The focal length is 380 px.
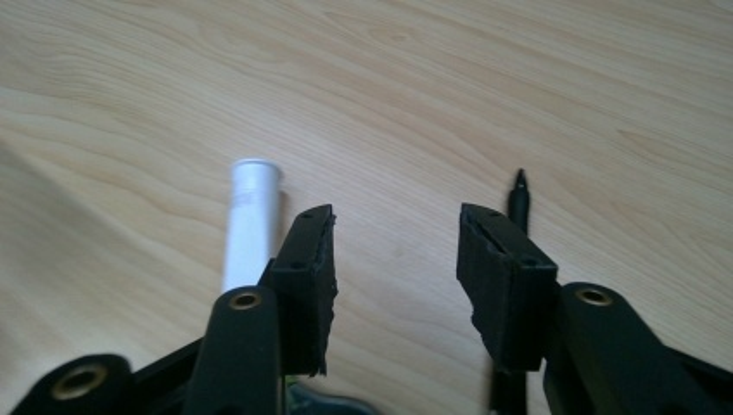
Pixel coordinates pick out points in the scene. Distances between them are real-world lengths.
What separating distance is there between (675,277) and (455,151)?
125 millimetres

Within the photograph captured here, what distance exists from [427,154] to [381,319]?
0.321ft

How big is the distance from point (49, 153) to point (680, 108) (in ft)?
1.265

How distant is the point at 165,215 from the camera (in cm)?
19.5

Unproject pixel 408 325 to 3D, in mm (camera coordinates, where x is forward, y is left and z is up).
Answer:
(170, -19, -54)

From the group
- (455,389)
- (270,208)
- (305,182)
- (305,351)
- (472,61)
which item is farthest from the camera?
(472,61)

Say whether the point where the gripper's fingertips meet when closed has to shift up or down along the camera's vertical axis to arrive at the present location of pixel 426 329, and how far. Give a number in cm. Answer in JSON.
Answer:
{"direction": "down", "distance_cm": 4.8}

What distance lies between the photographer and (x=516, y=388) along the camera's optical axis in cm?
15.7

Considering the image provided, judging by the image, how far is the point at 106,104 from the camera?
0.767 ft

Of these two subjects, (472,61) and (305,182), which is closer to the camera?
(305,182)

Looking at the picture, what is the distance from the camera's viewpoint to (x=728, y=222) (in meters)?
0.199

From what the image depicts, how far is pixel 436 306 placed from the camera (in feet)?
0.572

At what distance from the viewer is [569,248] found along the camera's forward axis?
0.190 metres

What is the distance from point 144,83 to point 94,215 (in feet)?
0.320

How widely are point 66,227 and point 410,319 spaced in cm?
18.0

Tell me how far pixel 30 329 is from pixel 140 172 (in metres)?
0.089

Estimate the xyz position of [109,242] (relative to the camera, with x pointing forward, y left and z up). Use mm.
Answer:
(187, 128, -18)

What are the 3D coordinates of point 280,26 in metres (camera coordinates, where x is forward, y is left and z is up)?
(0.274, 0.062, 0.132)

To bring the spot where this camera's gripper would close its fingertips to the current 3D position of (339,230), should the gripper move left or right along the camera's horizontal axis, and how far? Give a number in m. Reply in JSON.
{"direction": "left", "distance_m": 0.022}

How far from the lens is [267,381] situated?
0.050 m

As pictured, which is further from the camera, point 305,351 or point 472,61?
point 472,61

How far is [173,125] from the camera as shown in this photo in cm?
22.6

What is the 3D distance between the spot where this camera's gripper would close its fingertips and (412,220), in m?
0.085

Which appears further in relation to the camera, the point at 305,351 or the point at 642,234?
the point at 642,234

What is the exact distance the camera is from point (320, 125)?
0.747 ft

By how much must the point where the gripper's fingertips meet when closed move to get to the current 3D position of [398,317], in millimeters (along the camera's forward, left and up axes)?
(59, -6, -44)

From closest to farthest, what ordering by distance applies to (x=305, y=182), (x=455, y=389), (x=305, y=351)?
(x=305, y=351) < (x=455, y=389) < (x=305, y=182)
